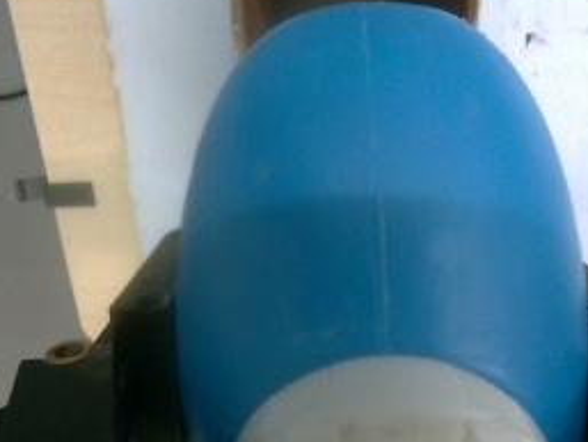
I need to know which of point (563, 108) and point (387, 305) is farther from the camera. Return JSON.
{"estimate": "point (563, 108)"}
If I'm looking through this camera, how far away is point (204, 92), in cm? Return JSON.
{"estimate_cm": 38.7}
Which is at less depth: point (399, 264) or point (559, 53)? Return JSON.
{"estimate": "point (399, 264)"}
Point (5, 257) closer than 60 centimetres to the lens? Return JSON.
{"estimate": false}
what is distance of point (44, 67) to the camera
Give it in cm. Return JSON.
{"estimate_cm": 40.5}
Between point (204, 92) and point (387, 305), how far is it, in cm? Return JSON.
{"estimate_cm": 35.2}
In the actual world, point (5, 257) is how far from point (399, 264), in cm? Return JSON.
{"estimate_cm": 133.2}
